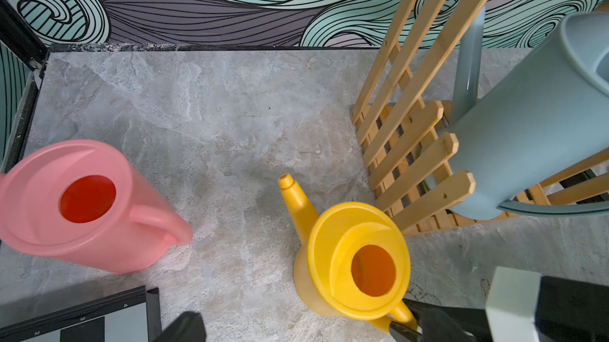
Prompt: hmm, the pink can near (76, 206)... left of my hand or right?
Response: left

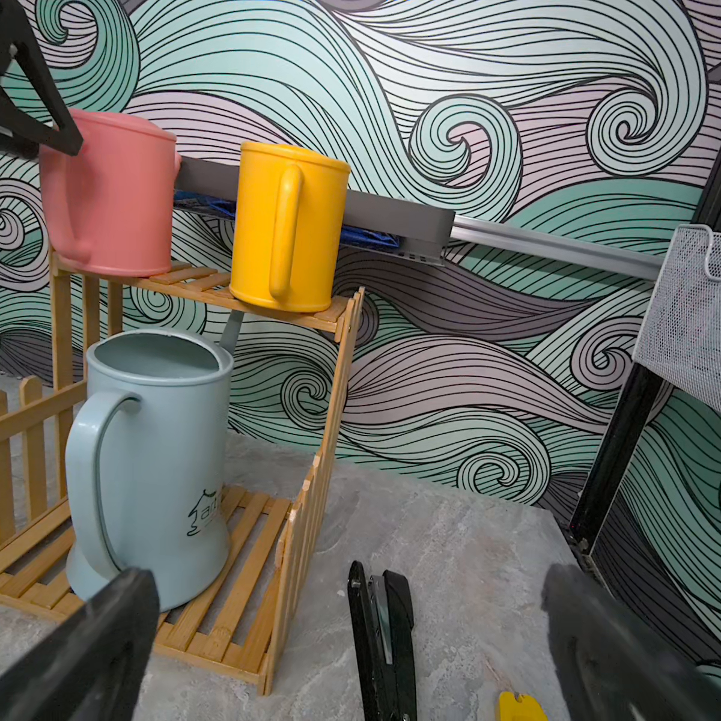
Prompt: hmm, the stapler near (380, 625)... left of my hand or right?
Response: right

